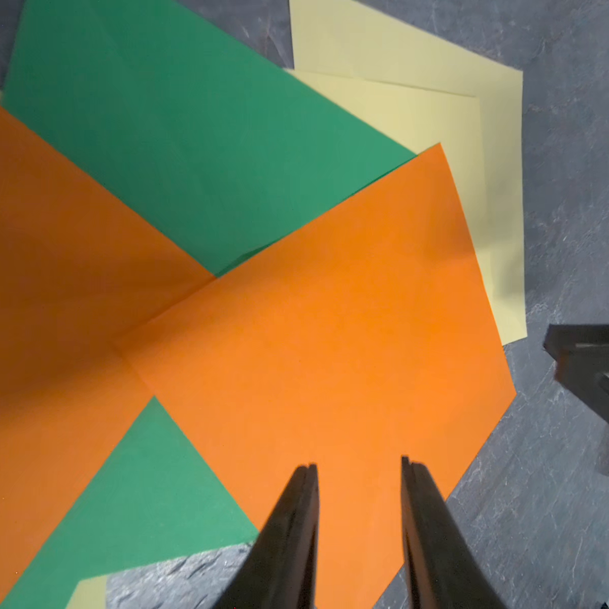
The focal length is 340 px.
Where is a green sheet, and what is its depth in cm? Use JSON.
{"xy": [215, 144], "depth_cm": 13.3}
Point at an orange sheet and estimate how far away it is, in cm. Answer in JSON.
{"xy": [331, 358], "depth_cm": 16.9}
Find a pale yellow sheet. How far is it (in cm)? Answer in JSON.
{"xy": [347, 41], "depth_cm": 16.6}
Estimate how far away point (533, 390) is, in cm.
29.0
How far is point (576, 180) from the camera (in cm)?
31.9
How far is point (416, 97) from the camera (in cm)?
19.4
